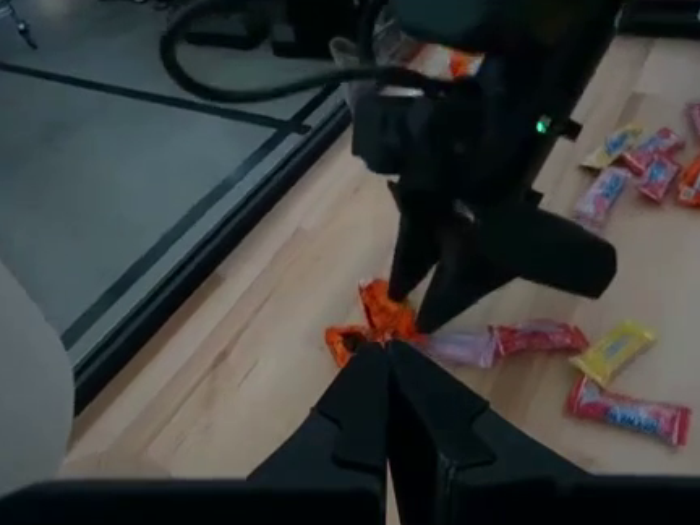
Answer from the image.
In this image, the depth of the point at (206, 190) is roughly 196 centimeters.
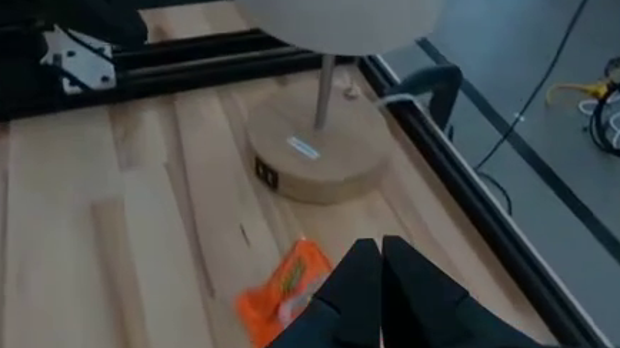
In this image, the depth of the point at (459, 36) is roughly 225 centimeters.
